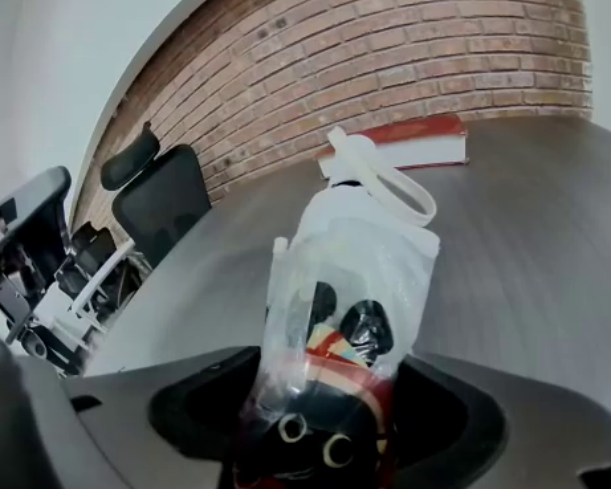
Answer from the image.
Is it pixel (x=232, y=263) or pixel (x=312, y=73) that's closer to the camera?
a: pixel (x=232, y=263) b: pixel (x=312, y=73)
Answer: a
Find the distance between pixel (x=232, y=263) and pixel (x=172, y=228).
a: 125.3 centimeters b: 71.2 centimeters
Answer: b
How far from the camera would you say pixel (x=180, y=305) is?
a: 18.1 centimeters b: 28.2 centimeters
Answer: b
